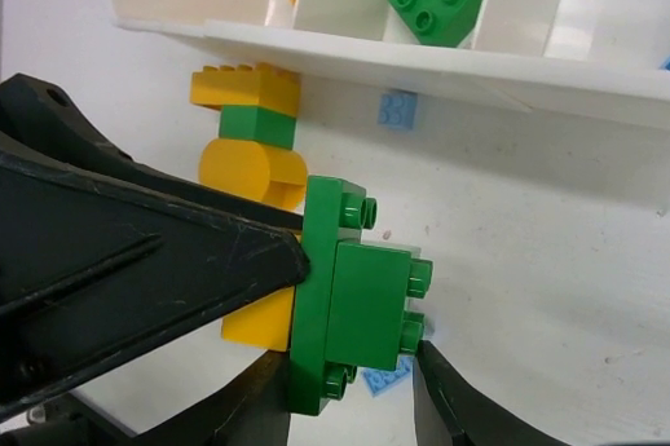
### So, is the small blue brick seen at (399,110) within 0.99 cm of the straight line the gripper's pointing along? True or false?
False.

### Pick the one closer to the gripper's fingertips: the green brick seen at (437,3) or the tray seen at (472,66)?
The tray.

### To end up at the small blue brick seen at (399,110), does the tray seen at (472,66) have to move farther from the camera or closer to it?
Farther.

